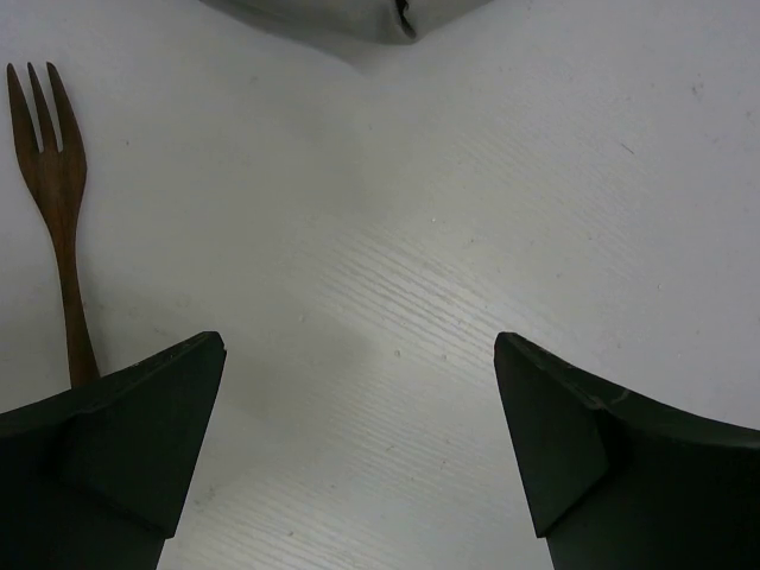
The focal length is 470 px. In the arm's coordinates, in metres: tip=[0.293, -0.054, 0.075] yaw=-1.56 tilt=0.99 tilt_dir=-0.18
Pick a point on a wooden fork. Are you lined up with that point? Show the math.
Wooden fork: at (57, 214)
Where the gripper would land if lowered straight down: (330, 338)
Offset right in the image ≈ -0.112 m
Offset up in the image ≈ 0.051 m
Image right, in the arm's axes = (cos(yaw), sin(yaw)) = (cos(-1.56), sin(-1.56)) = (0.011, -1.000)
Image up, in the arm's axes = (-sin(yaw), cos(yaw)) = (1.000, 0.011)
Move = offset right * image right + offset up * image up = -0.112 * (0.011, -1.000) + 0.051 * (1.000, 0.011) = (0.050, 0.113) m
Target = tip + move = (0.293, -0.054) + (0.050, 0.113) = (0.343, 0.059) m
Distance to move = sqrt(0.050^2 + 0.113^2) = 0.124 m
Lined up (within 0.02 m)? 0.124 >= 0.02, so no
